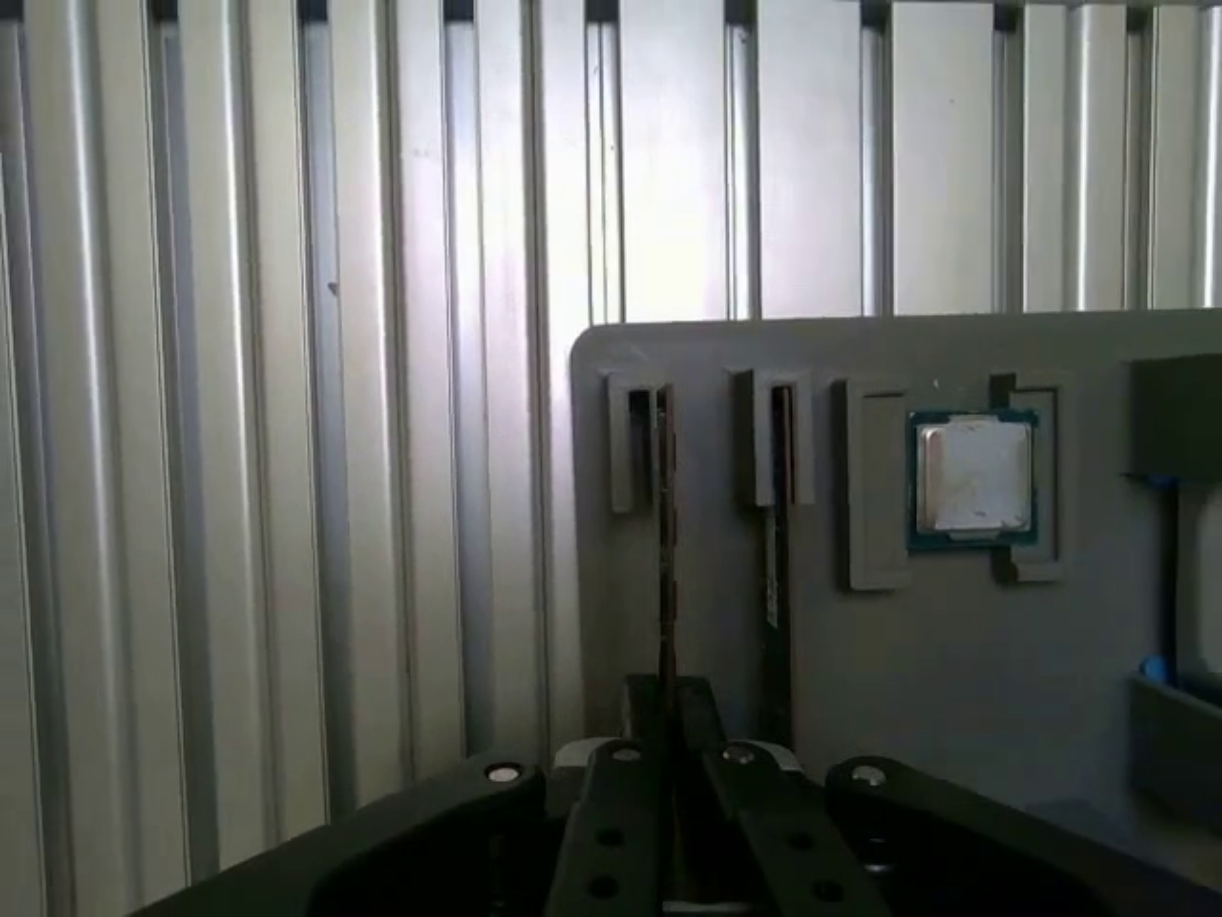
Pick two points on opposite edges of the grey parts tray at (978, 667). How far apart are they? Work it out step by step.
Real size ≈ 17.1 cm
Edge pixels: (577, 509), (1165, 577)
Size in the image = √((1165 − 577)² + (577 − 509)²) = 592 px
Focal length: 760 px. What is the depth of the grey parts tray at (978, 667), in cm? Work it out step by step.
Depth = focal length × real size ÷ size in the image = 760 × 17.1 ÷ 592 = 22.0 cm
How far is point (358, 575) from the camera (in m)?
0.211
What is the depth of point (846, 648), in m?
0.213
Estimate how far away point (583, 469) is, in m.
0.208
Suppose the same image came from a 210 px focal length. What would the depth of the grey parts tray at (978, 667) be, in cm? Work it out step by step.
Depth = focal length × real size ÷ size in the image = 210 × 17.1 ÷ 592 = 6.1 cm
